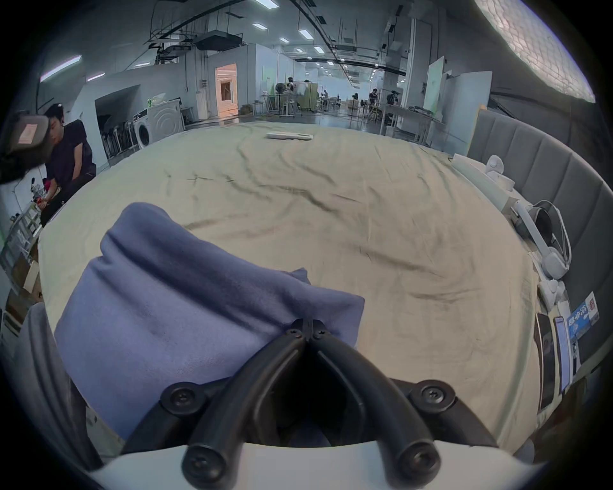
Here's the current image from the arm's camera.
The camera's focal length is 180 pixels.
| depth reading for pixel (374, 323) | 13 cm. |
| depth excess of pixel (443, 150) over pixel (312, 263) | 226 cm. |
| distance from camera to pixel (333, 111) | 513 cm. |
